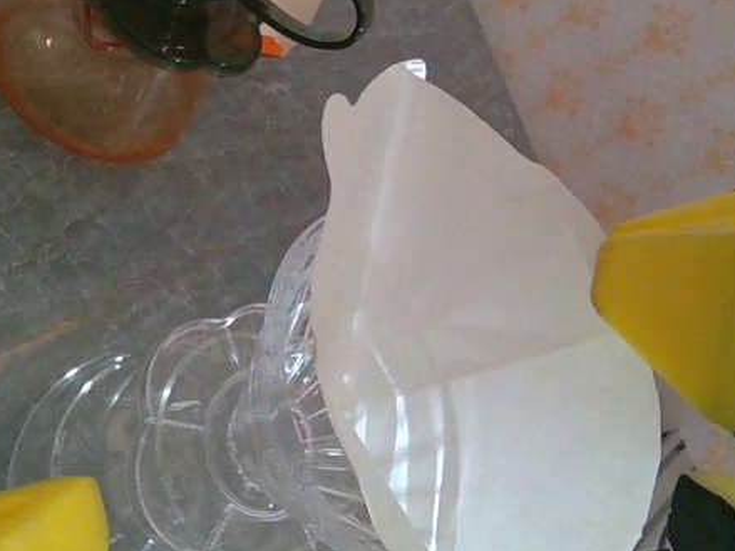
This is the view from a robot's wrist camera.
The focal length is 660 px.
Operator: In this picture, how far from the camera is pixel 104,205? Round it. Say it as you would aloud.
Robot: Thirty-two centimetres
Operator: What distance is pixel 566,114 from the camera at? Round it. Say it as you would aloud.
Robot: Seventy-four centimetres
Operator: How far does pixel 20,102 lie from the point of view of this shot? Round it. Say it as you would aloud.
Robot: Twenty-nine centimetres
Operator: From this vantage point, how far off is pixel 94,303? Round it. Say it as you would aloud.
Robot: Thirty centimetres
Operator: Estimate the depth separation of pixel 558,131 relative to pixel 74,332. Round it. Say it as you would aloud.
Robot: Forty-six centimetres
